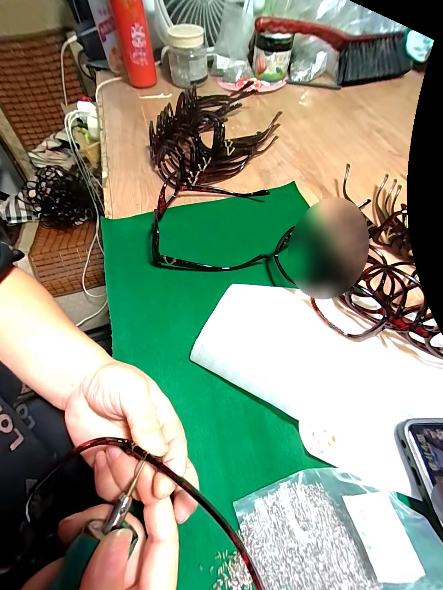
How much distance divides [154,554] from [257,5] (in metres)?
0.918

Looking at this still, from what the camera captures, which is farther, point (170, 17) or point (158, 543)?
point (170, 17)

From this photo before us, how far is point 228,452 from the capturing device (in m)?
0.201

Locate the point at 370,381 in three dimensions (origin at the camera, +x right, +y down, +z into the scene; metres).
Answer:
(0.143, 0.084, 0.223)

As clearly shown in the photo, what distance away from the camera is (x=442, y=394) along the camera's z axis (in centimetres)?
21.3

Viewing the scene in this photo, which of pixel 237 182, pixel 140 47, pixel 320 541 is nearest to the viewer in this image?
pixel 320 541

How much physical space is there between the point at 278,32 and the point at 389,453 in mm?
786

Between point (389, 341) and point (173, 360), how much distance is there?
0.219 metres

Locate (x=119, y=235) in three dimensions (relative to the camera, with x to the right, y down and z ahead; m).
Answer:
(-0.141, -0.083, 0.318)

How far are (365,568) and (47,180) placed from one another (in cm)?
116.2

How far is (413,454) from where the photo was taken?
0.192 metres

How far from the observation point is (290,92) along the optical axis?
576 millimetres

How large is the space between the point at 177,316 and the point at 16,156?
1.143 metres

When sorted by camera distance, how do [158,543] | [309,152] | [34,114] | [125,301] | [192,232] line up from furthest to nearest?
[34,114]
[309,152]
[192,232]
[125,301]
[158,543]

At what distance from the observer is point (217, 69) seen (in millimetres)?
553

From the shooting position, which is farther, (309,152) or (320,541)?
(309,152)

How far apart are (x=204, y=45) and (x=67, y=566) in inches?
31.42

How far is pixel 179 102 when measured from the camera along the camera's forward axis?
0.407 meters

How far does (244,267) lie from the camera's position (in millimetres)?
293

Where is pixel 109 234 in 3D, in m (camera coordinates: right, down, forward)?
(-0.153, -0.083, 0.316)

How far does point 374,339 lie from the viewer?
23.2cm

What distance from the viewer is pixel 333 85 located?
56.7 cm

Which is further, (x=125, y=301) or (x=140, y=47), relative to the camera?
(x=140, y=47)
